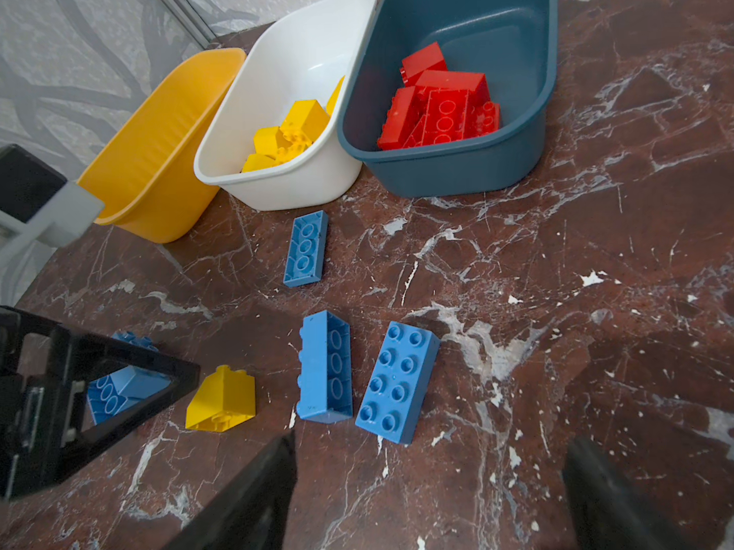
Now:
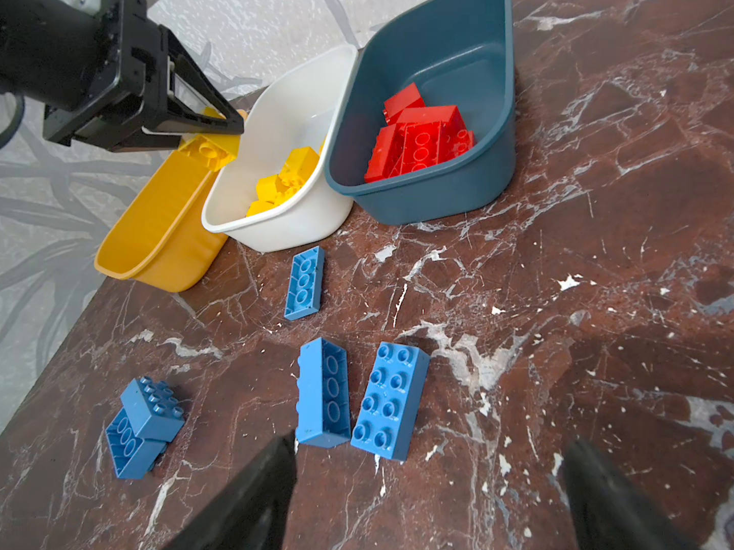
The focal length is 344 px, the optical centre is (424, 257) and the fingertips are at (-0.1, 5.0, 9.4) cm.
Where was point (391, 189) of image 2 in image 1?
[411, 160]
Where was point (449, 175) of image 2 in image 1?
[477, 152]
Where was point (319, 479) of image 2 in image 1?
[317, 454]
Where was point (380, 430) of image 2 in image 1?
[388, 413]
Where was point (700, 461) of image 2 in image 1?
[715, 472]
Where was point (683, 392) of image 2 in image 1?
[704, 403]
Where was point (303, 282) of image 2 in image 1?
[304, 248]
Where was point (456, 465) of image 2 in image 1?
[463, 453]
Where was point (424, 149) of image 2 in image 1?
[449, 119]
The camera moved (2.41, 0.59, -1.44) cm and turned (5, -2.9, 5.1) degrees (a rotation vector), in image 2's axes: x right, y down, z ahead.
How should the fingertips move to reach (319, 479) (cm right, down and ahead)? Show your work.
In image 1: (317, 454)
Lens distortion: small
With the camera's turn undone = (317, 454) rotated by (-5, 2.9, -5.1) degrees = (350, 502)
Shift in x = 350 - 319 = 31 px
Pixels from centre = 350 - 424 = -74 px
Depth = (focal length * move right - pixels from centre * move ahead) / shift = (344 * 2.41 - (-74) * (-1.44)) / 31 = (829.04 - 106.56) / 31 = 722.48 / 31 = 23.3 cm
Right of the camera ≈ -7.1 cm
Down from the camera ≈ 14.1 cm
Offset = (right, down, depth) - fingertips = (-7.1, 14.1, 23.3) - (-0.1, 5.0, 9.4) = (-7.0, 9.1, 13.9) cm
Between the fingers? no
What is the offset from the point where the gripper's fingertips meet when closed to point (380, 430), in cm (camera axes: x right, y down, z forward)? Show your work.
In image 1: (388, 413)
Lens distortion: small
With the camera's turn undone = (388, 413) rotated by (-5, 2.9, -5.1) degrees = (420, 452)
Shift in x = 420 - 380 = 40 px
Pixels from centre = 420 - 424 = -4 px
Depth = (focal length * move right - pixels from centre * move ahead) / shift = (344 * 2.41 - (-4) * (-1.44)) / 40 = (829.04 - 5.76) / 40 = 823.28 / 40 = 20.6 cm
Right of the camera ≈ -2.6 cm
Down from the camera ≈ 9.7 cm
Offset = (right, down, depth) - fingertips = (-2.6, 9.7, 20.6) - (-0.1, 5.0, 9.4) = (-2.5, 4.7, 11.2) cm
Between the fingers? no
